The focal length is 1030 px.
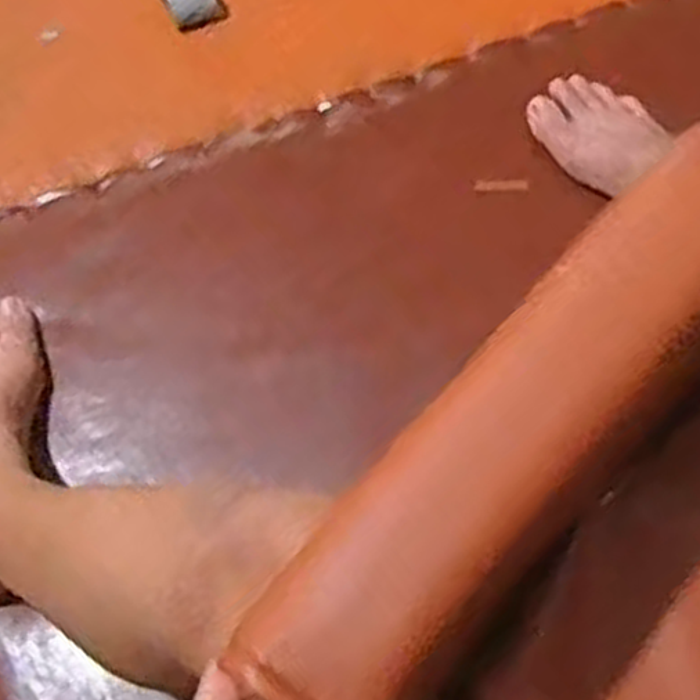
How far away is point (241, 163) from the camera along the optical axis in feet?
3.163

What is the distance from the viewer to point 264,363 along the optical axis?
862mm

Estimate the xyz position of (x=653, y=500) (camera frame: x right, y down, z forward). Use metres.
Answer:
(0.116, 0.057, 0.384)

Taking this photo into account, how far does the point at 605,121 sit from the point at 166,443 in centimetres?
47.5

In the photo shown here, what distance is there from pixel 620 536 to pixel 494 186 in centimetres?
60.0

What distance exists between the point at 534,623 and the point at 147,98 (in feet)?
2.525

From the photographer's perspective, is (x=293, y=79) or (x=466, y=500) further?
(x=293, y=79)

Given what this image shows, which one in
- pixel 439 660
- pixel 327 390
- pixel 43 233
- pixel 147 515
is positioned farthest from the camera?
pixel 43 233

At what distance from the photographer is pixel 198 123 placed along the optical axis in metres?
0.991

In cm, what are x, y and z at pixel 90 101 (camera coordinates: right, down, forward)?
(-23.9, -23.0, 101.1)

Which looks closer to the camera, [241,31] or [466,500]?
[466,500]

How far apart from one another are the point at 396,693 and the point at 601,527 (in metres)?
0.105

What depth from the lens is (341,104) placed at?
0.981 m

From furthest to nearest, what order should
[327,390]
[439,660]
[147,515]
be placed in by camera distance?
1. [327,390]
2. [147,515]
3. [439,660]

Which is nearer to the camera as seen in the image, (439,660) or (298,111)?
(439,660)

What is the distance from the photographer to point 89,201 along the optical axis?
0.971 meters

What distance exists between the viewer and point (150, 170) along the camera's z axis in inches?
38.54

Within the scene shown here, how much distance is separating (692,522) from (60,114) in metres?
0.789

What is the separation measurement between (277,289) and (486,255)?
0.182m

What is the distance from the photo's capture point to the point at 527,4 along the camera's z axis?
1.047 m

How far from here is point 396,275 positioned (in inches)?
34.84

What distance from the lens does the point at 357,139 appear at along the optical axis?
0.965 m

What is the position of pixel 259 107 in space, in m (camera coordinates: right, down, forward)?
(-0.083, -0.225, 0.998)
